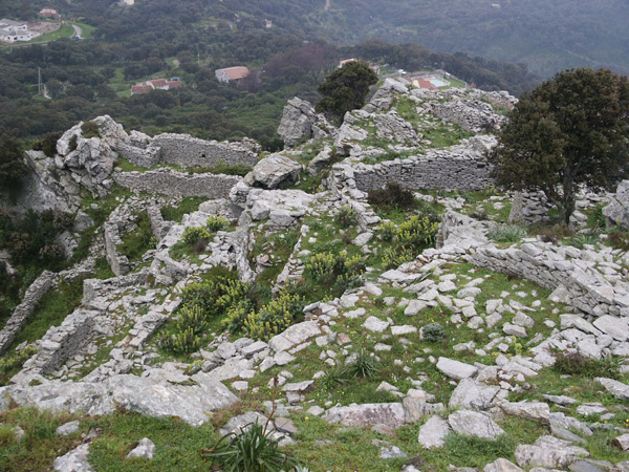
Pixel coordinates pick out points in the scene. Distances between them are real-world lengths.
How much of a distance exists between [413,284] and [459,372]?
3.24 meters

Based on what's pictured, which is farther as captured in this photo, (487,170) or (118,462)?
(487,170)

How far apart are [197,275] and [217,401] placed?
30.2 feet

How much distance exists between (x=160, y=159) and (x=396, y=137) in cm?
1731

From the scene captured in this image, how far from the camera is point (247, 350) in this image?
31.7ft

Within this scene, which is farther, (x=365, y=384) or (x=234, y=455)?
(x=365, y=384)

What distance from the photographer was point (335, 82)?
3055cm

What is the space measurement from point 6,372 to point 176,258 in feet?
23.5

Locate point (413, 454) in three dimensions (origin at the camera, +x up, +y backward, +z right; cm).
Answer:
(-298, -550, 135)

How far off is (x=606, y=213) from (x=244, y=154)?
22.4 meters

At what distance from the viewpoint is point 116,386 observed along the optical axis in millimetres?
6418

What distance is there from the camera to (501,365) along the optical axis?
7.48 m

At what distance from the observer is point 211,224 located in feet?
59.4

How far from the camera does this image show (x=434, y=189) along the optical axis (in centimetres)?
1909

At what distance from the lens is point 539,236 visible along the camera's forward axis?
10.6 m

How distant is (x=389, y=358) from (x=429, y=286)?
8.57 ft

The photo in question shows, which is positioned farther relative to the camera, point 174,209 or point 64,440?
point 174,209

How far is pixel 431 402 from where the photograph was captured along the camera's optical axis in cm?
704

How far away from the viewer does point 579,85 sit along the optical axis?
40.1ft

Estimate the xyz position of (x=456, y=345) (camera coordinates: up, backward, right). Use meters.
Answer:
(-2.25, -8.29, 2.92)

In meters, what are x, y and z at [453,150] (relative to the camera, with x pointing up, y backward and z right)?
(4.25, -20.09, 6.91)

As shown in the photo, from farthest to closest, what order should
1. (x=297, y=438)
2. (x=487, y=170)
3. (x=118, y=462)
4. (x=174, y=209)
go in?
1. (x=174, y=209)
2. (x=487, y=170)
3. (x=297, y=438)
4. (x=118, y=462)

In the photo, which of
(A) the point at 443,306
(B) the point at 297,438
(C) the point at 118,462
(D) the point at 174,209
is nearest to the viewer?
(C) the point at 118,462
